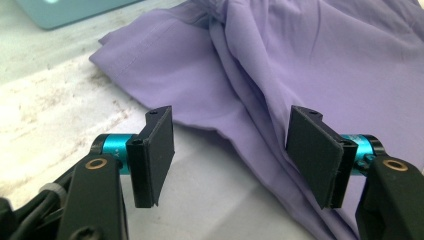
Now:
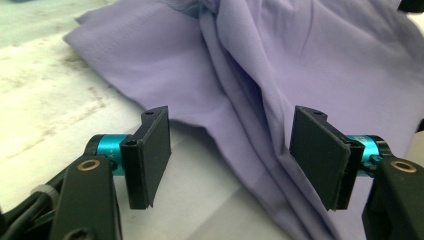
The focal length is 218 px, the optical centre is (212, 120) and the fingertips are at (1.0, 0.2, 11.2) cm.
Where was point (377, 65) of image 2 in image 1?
[391, 59]
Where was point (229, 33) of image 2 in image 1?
[236, 43]
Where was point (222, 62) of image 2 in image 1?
[233, 69]
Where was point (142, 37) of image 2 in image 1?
[158, 51]
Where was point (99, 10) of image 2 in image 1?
[118, 30]
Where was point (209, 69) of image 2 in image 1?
[222, 76]
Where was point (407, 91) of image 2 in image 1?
out of view
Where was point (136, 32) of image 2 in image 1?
[152, 47]
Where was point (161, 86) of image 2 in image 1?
[178, 95]
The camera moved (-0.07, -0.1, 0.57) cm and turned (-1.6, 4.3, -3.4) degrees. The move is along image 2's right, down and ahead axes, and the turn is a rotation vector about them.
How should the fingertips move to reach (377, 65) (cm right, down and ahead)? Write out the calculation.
In image 1: (391, 59)
Lens distortion: small
Without the rotation = (391, 59) rotated by (1.6, -4.3, 3.4) degrees = (370, 66)
Parallax in x = 370 − 377 = -7 px, too small to triangulate
Depth ≈ 17.2 cm
Right of the camera ≈ 13.2 cm
Down from the camera ≈ -4.4 cm
Offset = (right, down, depth) − fingertips = (13.2, -4.4, 17.2) − (1.0, 0.2, 11.2) = (12.2, -4.6, 6.0) cm
Is that point where the fingertips would close? no
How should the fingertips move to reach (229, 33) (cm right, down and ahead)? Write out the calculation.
In image 1: (236, 43)
Lens distortion: small
Without the rotation = (236, 43) rotated by (1.6, -4.3, 3.4) degrees = (224, 38)
Parallax in x = 224 − 229 = -5 px, too small to triangulate
Depth ≈ 10.3 cm
Right of the camera = (x − centre x) × depth / focal length = (229 − 212) × 10.3 / 218 = 0.8 cm
Down from the camera = (y − centre y) × depth / focal length = (33 − 120) × 10.3 / 218 = -4.1 cm
Offset = (right, down, depth) − fingertips = (0.8, -4.1, 10.3) − (1.0, 0.2, 11.2) = (-0.2, -4.3, -0.9) cm
Is that point where the fingertips would close? no
